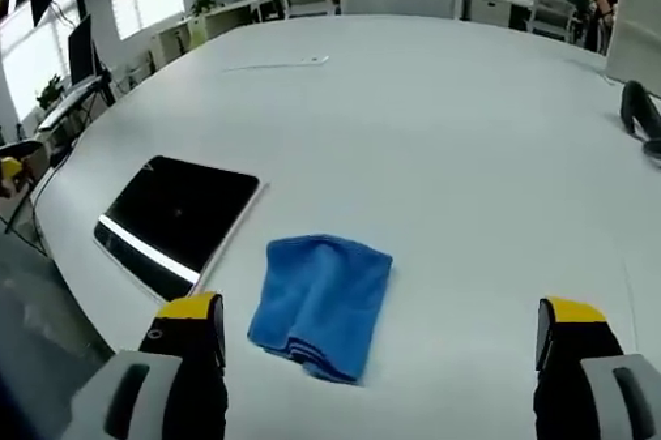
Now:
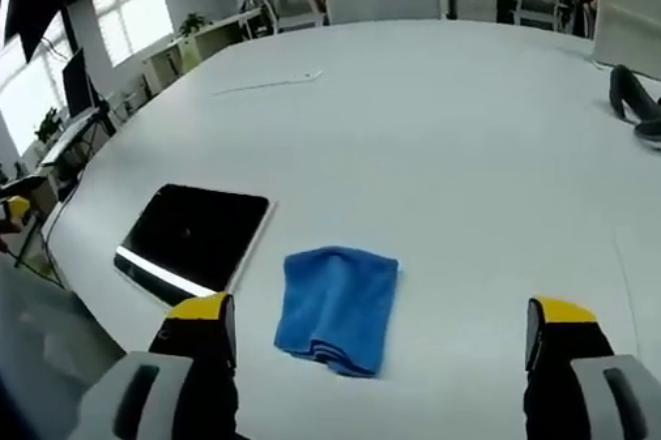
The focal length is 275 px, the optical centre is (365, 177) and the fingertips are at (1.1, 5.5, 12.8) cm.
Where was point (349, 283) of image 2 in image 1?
[337, 275]
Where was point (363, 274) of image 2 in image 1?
[354, 267]
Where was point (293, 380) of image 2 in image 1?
[265, 380]
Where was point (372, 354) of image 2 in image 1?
[356, 357]
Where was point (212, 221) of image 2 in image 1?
[198, 196]
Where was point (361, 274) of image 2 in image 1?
[351, 267]
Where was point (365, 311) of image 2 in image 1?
[351, 308]
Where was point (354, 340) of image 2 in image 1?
[337, 340]
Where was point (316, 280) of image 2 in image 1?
[301, 269]
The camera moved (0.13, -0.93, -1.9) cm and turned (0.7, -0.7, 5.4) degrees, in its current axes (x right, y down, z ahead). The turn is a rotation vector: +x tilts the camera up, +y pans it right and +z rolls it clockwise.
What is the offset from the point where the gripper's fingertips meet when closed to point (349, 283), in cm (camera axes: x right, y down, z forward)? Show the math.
Same point in image 1: (337, 275)
Lens distortion: small
Corrected for the turn = (337, 275) rotated by (-0.7, 0.7, -5.4) degrees = (350, 281)
Shift in y = 281 - 283 = -2 px, too small to triangulate
Estimated depth ≈ 19.4 cm
Right of the camera ≈ -1.2 cm
Down from the camera ≈ 7.9 cm
From the fingertips = (right, down, depth) - fingertips = (-1.2, 7.9, 19.4) - (1.1, 5.5, 12.8) = (-2.3, 2.4, 6.6) cm
Would the fingertips close on that exact spot? no
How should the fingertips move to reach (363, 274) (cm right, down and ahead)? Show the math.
Same point in image 1: (354, 267)
Lens distortion: small
Corrected for the turn = (354, 267) rotated by (-0.7, 0.7, -5.4) degrees = (366, 271)
Shift in x = 366 - 363 = 3 px, too small to triangulate
Estimated depth ≈ 20.1 cm
Right of the camera ≈ -0.1 cm
Down from the camera ≈ 7.4 cm
From the fingertips = (right, down, depth) - fingertips = (-0.1, 7.4, 20.1) - (1.1, 5.5, 12.8) = (-1.2, 1.9, 7.3) cm
Would the fingertips close on that exact spot? no
